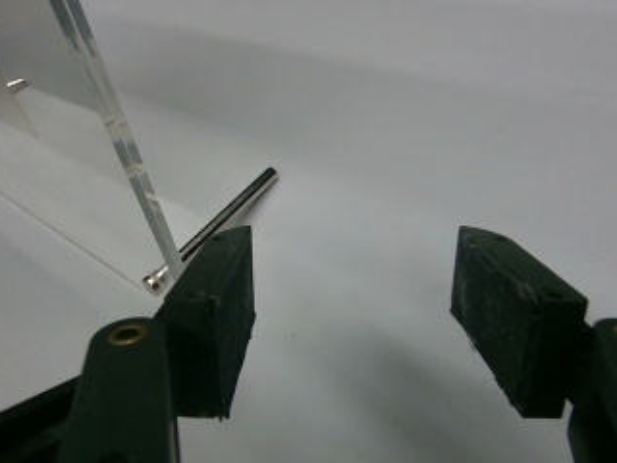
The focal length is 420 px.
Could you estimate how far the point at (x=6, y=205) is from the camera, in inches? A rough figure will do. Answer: 8in
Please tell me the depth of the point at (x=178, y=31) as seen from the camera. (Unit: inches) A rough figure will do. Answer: 11in
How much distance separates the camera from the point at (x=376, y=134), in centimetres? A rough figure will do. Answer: 19cm
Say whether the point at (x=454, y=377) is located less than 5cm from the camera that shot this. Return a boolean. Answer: false
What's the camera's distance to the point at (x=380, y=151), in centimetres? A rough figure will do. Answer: 18cm
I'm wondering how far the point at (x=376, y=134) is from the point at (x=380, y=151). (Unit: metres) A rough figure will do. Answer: 0.01m
